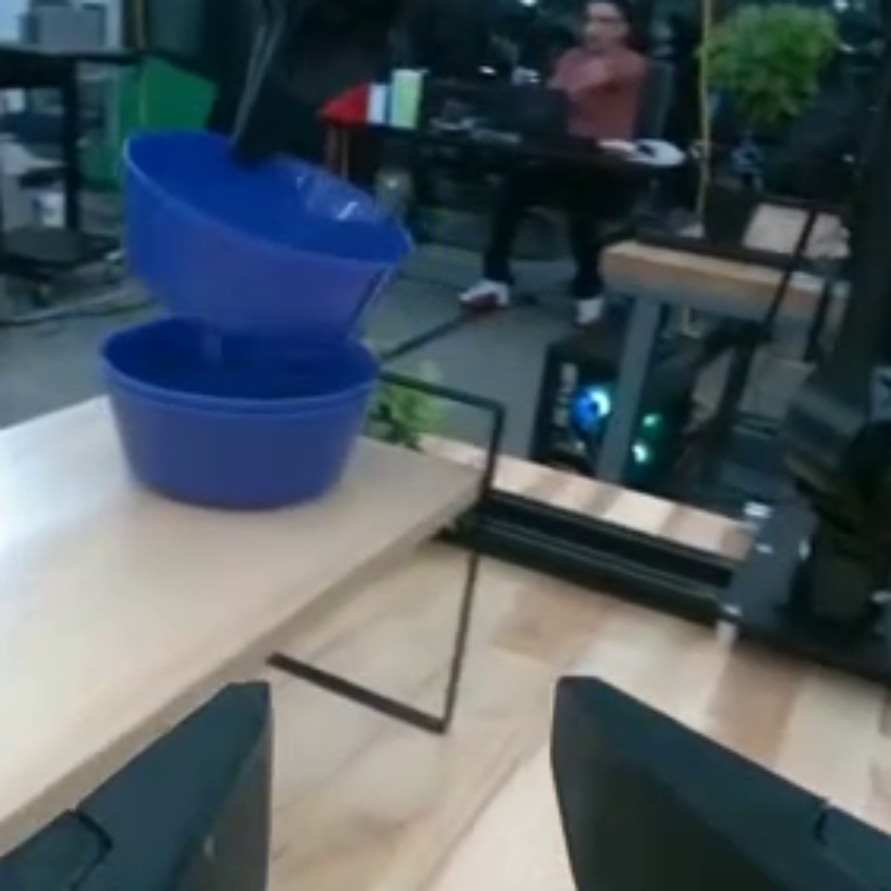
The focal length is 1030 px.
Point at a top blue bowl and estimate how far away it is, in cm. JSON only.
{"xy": [213, 260], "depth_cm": 39.1}
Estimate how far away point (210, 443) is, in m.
0.397
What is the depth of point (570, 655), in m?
0.633
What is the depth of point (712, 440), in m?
2.767
